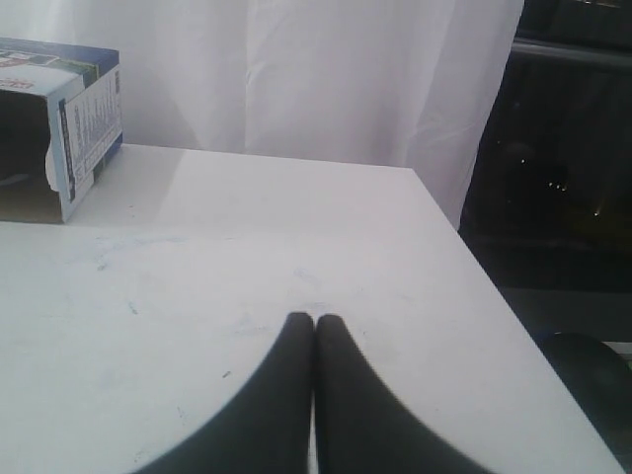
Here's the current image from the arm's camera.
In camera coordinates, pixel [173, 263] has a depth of 18.3 in.
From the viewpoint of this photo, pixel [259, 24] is 28.3 in away.
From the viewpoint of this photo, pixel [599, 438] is 13.7 in away.
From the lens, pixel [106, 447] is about 11.6 in away.
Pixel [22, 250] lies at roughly 17.8 in from the camera.
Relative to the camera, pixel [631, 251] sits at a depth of 73.2 in.
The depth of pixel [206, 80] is 29.5 in.
